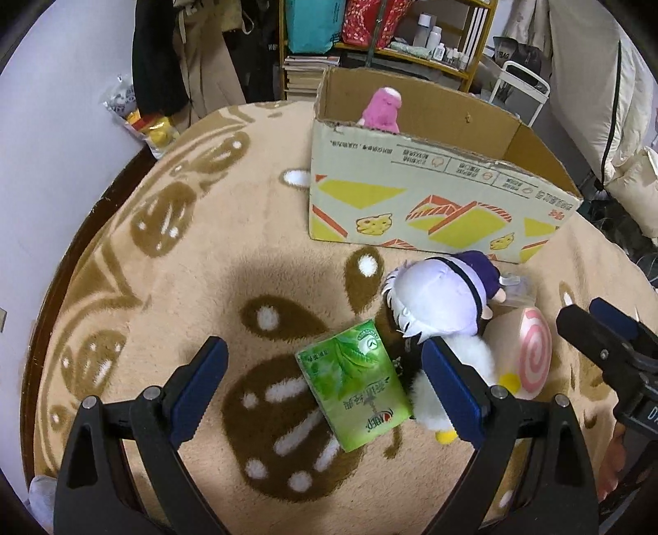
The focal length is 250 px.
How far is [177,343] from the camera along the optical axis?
0.171 m

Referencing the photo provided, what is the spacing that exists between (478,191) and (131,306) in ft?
1.043

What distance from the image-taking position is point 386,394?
0.142 m

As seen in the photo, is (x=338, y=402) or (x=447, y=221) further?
(x=447, y=221)

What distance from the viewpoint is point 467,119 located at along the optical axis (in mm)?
221

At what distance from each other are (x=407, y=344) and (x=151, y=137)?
3.517ft

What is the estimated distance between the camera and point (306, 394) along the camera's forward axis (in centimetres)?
16.2

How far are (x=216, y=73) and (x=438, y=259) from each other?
95.1 cm

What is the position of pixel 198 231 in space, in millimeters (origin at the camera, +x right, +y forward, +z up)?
(-124, 224, 36)

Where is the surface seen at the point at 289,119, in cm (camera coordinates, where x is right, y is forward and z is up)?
(-5.2, 31.9, 21.5)

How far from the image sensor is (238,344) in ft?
0.573

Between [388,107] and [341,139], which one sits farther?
[388,107]

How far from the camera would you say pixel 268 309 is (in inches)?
7.39

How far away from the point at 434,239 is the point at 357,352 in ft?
0.391

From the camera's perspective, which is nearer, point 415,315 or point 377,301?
point 415,315

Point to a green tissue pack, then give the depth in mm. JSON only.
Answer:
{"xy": [354, 387], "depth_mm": 141}

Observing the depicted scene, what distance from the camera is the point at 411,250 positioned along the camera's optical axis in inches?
8.71

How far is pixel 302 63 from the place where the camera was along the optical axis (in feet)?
2.207
